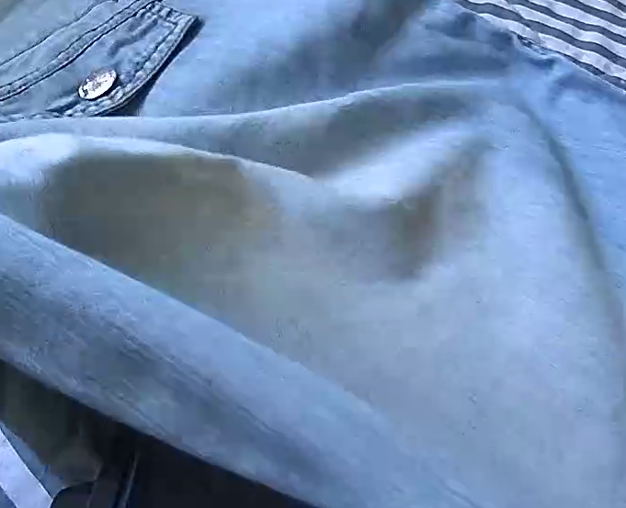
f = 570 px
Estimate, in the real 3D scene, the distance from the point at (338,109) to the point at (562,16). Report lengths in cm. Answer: 17.3 cm.
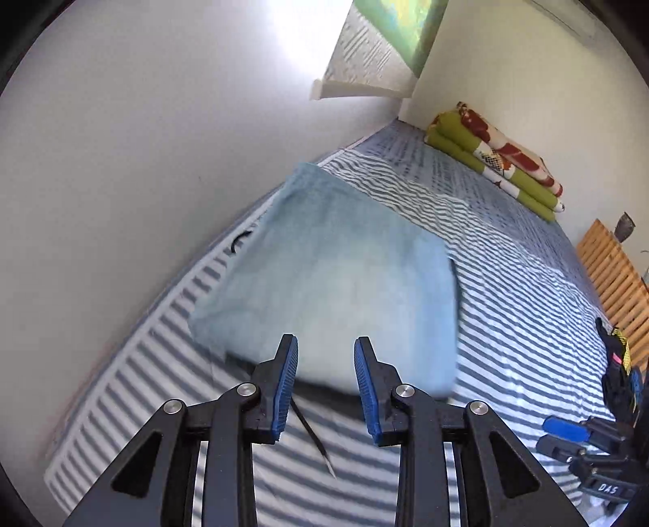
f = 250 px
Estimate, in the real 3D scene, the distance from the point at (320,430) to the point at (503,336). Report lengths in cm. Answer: 44.3 cm.
